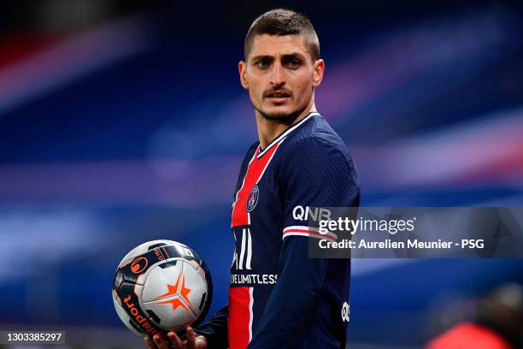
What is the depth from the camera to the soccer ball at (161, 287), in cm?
1242.8
